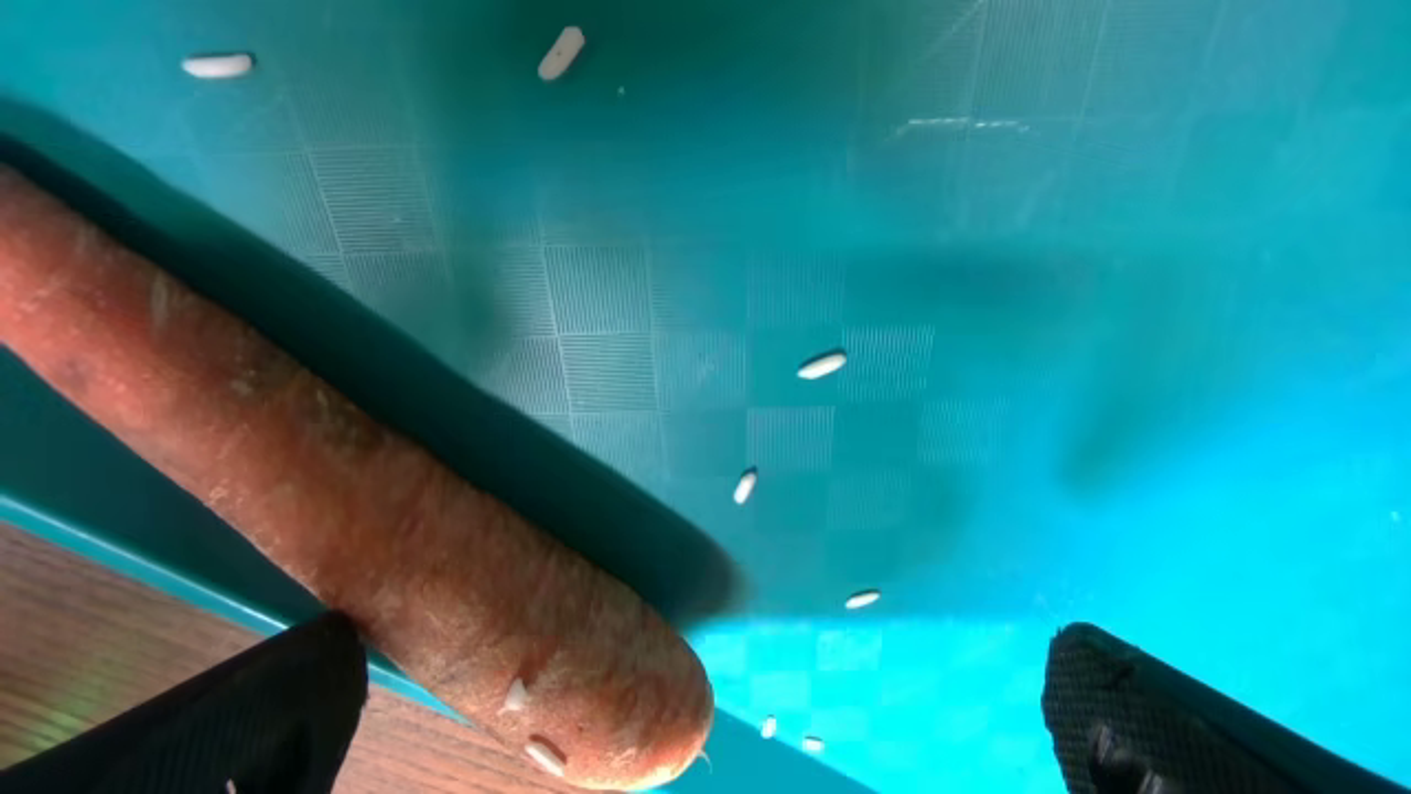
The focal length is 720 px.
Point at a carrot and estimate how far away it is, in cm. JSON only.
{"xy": [508, 625], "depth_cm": 9.5}
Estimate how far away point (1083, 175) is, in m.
0.086
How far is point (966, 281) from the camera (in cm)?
9.3
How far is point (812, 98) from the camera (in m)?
0.080
